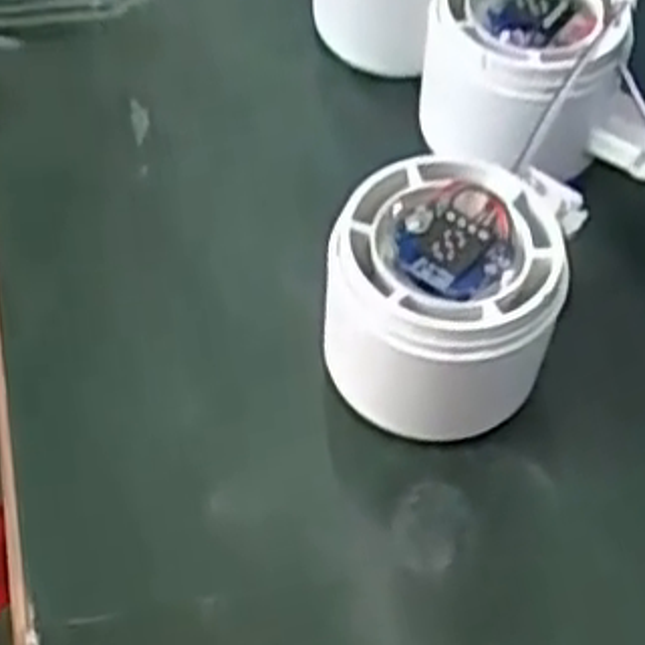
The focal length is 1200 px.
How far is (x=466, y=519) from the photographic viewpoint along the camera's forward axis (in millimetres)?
305

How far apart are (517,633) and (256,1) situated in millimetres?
246

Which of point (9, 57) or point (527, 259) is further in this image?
point (9, 57)

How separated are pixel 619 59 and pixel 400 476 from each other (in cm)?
13.5

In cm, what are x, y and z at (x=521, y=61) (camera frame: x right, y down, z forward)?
(5.6, -7.3, 34.2)

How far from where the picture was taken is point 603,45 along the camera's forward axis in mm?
334

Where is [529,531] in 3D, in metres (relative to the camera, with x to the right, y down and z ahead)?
(0.053, 0.054, 0.304)

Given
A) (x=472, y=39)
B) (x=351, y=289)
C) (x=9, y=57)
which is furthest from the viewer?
(x=9, y=57)

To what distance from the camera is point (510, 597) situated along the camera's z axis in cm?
29.2

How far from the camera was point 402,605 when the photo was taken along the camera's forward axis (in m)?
0.291

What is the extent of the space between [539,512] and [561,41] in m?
0.137

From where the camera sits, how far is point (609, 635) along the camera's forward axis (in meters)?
0.288

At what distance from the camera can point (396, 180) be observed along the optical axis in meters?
0.306

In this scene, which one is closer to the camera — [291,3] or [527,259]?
[527,259]

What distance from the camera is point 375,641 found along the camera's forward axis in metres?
0.287

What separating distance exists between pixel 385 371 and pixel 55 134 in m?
0.146

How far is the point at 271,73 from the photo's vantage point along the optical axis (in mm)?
434

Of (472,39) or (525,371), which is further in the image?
(472,39)

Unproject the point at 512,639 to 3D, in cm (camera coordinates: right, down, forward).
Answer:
(4.6, 7.7, 28.4)

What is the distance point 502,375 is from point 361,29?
14.9cm

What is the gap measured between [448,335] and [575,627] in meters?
0.079

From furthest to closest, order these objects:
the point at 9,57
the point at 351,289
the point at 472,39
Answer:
1. the point at 9,57
2. the point at 472,39
3. the point at 351,289

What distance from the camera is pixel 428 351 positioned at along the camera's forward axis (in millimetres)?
281
